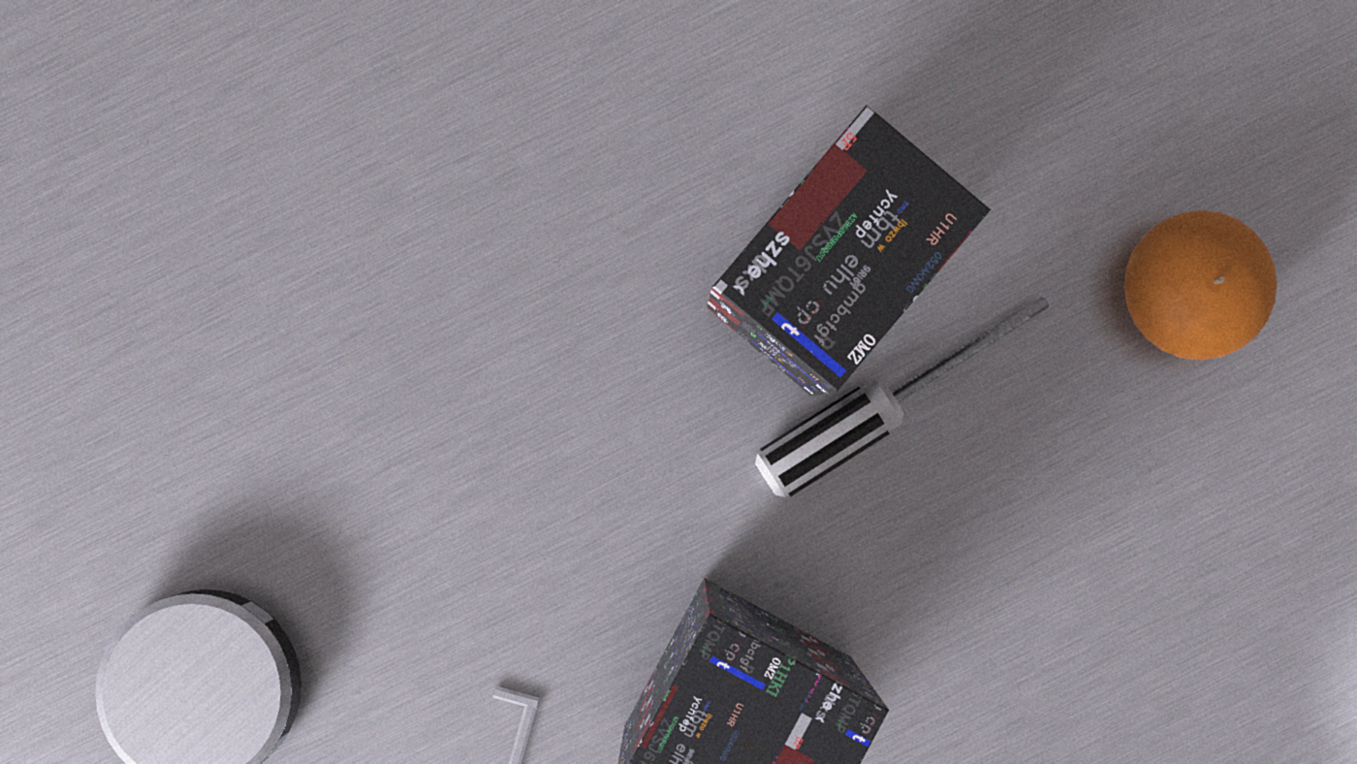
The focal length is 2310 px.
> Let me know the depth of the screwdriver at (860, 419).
101.2 centimetres
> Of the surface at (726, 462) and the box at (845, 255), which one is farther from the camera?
The surface at (726, 462)
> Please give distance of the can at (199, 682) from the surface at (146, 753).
3.8 centimetres
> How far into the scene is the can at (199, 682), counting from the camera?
99.9 centimetres
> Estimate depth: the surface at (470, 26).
103.8 centimetres
